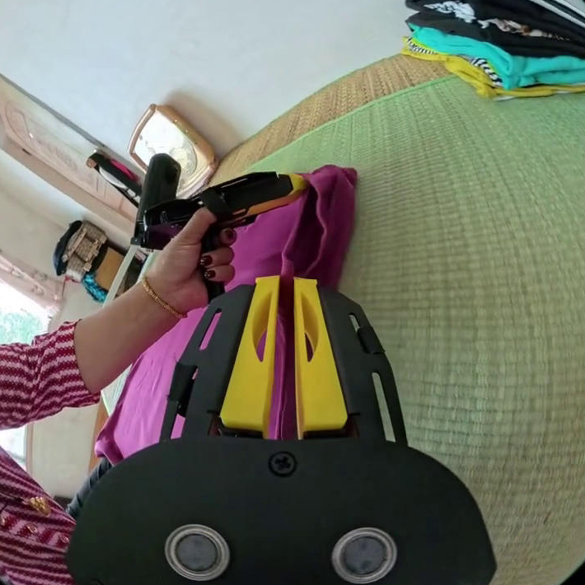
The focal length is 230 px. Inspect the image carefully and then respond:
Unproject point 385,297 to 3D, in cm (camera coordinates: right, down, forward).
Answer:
(7.7, 0.5, 18.4)

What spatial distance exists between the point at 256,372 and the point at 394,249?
0.174m

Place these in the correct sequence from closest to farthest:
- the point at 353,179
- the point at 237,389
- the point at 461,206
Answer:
1. the point at 237,389
2. the point at 461,206
3. the point at 353,179

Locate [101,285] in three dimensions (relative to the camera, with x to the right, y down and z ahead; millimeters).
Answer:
(-1745, -53, 1680)

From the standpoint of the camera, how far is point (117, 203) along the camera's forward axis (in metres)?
1.340

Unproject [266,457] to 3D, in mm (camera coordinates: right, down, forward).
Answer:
(-6, 39, 46)

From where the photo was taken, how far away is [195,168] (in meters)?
0.801

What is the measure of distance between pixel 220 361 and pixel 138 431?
1.481 ft

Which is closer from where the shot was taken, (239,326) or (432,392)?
(239,326)

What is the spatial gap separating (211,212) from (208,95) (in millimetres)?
731

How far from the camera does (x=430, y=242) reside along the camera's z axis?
0.574ft

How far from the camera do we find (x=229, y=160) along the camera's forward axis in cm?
73.3

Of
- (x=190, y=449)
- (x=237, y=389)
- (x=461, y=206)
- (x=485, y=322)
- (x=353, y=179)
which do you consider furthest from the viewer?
(x=353, y=179)

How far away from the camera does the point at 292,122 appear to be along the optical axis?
0.517 meters

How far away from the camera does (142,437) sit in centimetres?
32.0

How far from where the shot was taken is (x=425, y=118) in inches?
9.06

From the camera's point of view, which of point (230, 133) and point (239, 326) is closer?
point (239, 326)

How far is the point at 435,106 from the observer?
0.739ft

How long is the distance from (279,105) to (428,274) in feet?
2.378

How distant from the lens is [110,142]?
0.745 metres

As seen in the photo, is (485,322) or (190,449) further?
(485,322)

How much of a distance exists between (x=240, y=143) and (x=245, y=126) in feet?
0.271
